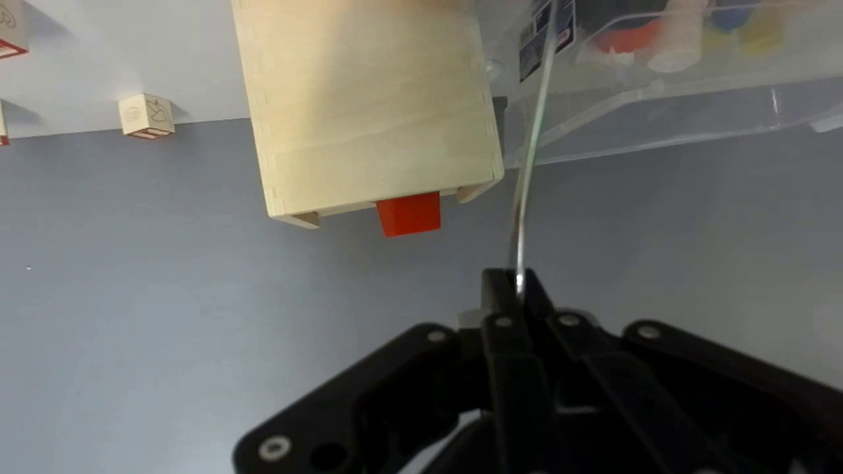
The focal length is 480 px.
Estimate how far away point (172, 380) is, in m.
0.52
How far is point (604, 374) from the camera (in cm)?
9.8
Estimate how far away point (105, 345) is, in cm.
50.5
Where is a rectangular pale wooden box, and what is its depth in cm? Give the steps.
Position in the image: (364, 70)
Endpoints: (251, 117), (486, 78)
Size in the image = √((486 − 251)² + (117 − 78)²) = 238 px
Real size ≈ 13.9 cm
Distance = focal length × real size / size in the image = 480 × 13.9 / 238 = 28.0 cm
